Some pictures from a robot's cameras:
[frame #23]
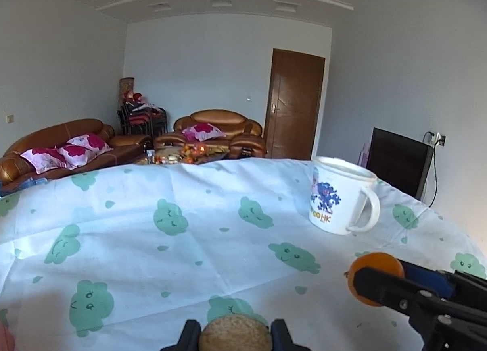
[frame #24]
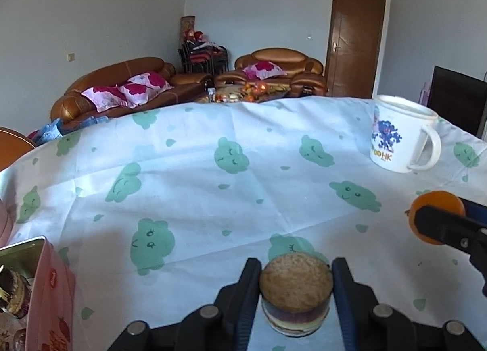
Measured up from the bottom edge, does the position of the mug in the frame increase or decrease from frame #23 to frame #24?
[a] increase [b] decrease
a

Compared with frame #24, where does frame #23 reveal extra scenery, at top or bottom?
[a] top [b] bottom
a

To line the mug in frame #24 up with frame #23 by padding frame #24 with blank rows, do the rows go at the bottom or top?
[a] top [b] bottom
a

